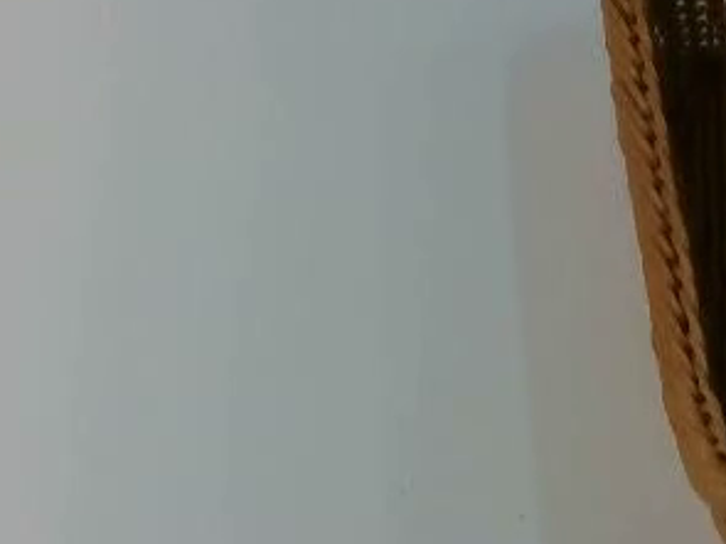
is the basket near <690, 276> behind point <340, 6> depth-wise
Nope.
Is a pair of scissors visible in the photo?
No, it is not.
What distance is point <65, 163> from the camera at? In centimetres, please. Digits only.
60.3
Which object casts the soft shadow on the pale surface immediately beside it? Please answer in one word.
Basket
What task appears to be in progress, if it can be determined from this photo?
It cannot be determined.
